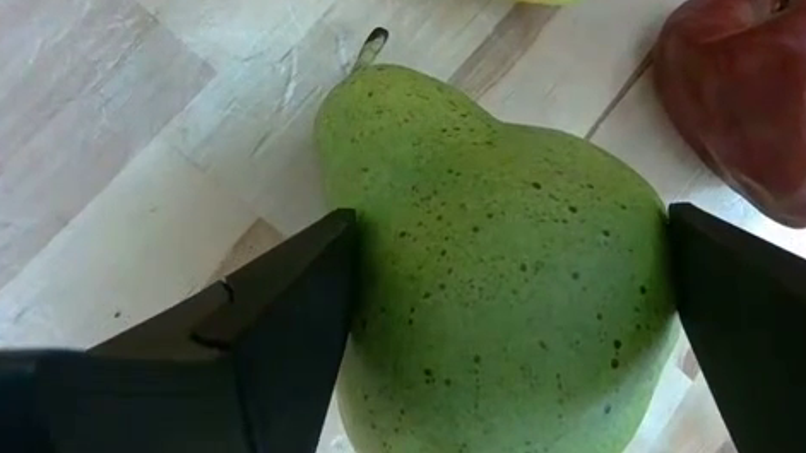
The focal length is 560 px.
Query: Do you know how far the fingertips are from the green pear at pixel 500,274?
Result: 22 mm
